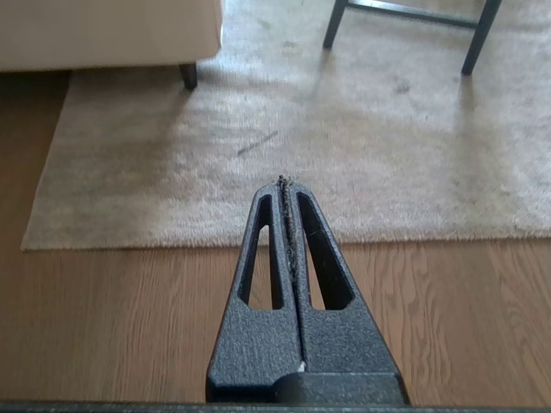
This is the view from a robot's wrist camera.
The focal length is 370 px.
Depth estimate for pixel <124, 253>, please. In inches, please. about 29.6 inches
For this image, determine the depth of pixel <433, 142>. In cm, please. about 88.6 centimeters
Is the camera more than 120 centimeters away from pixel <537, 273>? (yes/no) no
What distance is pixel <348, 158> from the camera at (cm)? about 86.2 centimeters
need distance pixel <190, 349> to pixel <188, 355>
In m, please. about 0.011 meters
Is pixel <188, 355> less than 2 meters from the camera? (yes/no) yes
